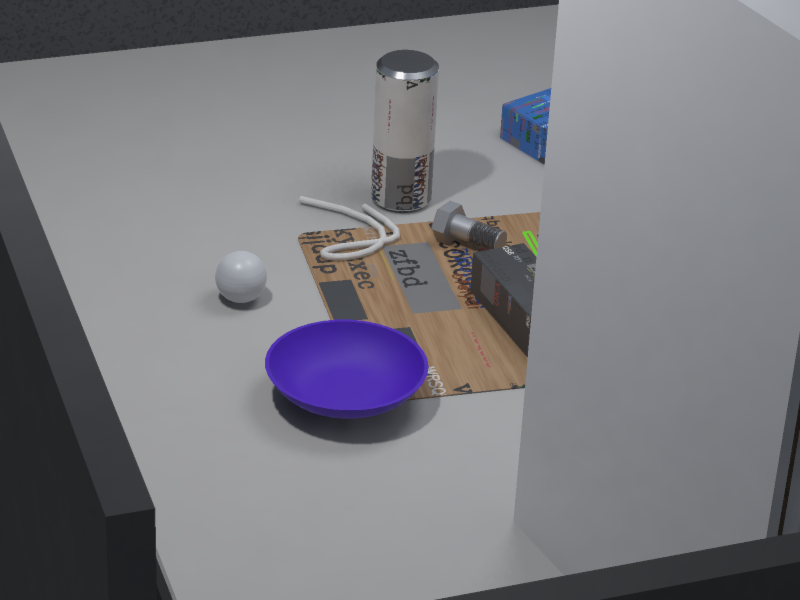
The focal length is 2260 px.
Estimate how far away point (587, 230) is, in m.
1.406
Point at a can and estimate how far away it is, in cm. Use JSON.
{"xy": [404, 130], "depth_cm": 190.1}
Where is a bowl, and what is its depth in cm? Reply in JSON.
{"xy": [346, 368], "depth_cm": 173.0}
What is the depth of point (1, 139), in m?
1.148
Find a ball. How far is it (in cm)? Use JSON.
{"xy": [241, 276], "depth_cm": 178.7}
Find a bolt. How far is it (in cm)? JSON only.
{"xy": [465, 228], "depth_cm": 188.5}
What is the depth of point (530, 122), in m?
2.028
